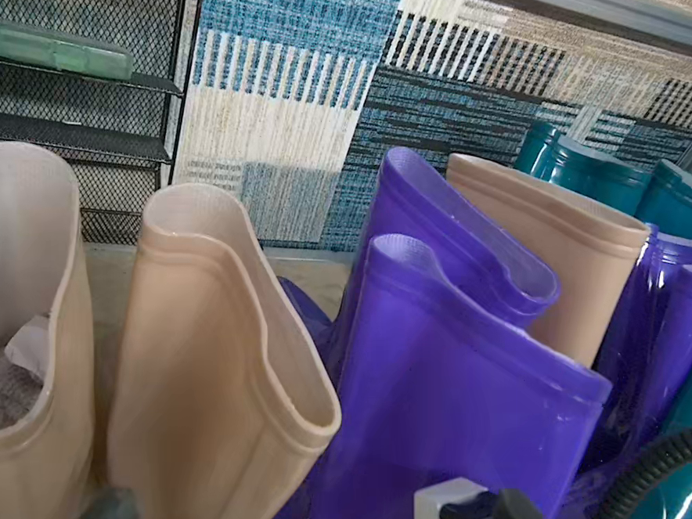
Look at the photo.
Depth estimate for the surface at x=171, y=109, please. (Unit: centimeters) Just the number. 55.9
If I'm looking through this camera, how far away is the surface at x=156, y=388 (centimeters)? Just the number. 30.2
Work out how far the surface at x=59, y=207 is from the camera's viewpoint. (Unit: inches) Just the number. 11.0
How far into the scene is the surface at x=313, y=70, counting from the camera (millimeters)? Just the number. 586
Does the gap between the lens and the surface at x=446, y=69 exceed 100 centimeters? no
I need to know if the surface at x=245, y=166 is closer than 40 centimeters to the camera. no
